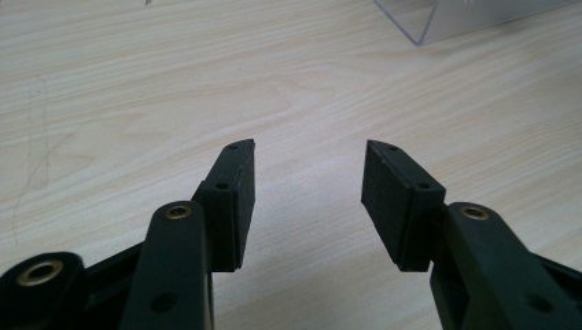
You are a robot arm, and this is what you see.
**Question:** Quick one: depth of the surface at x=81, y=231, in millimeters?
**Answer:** The distance from the camera to the surface at x=81, y=231 is 143 mm.

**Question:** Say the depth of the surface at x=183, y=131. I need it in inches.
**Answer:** The distance between the lens and the surface at x=183, y=131 is 7 in.

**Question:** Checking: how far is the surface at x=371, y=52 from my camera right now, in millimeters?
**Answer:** From where the picture was taken, the surface at x=371, y=52 is about 211 mm away.

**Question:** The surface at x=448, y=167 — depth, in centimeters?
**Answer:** Looking through the camera, the surface at x=448, y=167 is about 16 cm away.

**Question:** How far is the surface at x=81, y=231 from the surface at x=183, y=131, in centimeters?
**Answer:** The surface at x=81, y=231 and the surface at x=183, y=131 sit about 7 cm from each other.

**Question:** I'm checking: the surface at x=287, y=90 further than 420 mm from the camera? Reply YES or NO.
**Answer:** NO.

